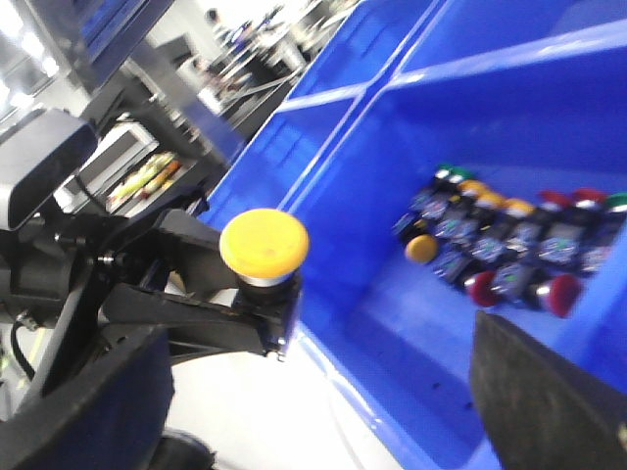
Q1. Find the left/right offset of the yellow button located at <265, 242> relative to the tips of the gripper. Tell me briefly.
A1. 0.9 inches to the left, more or less.

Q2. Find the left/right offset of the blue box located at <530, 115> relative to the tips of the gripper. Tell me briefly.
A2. 8.4 inches to the right, more or less.

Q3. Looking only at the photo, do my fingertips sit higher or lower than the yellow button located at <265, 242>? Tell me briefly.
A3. The fingertips are lower in the photo.

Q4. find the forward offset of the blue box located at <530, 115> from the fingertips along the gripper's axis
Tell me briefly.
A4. Approximately 15.5 inches.

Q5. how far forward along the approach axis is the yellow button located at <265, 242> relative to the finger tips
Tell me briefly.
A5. 3.7 inches from the fingertips.

